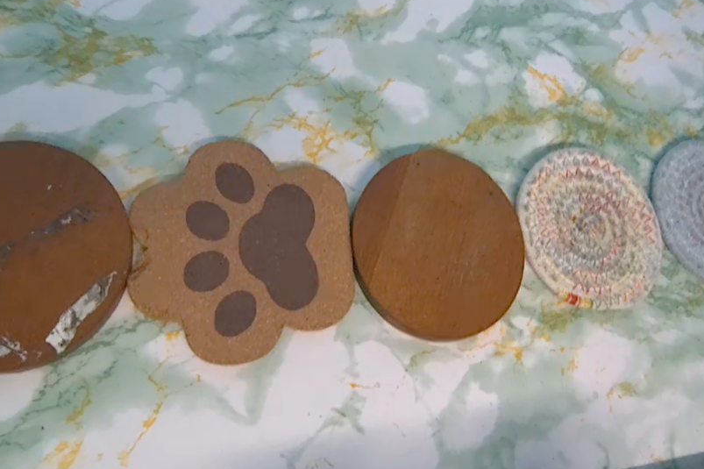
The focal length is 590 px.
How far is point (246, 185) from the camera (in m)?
0.342
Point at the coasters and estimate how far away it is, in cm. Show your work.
Location: (438, 243)
Edges: (394, 161), (480, 332)
Apparent size = sqrt((480 - 394)^2 + (332 - 161)^2) = 191 px
Physical size: about 11.0 cm
Distance = focal length * physical size / apparent size = 590 * 11.0 / 191 = 34.0 cm
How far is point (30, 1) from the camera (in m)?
0.346
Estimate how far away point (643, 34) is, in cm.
46.8
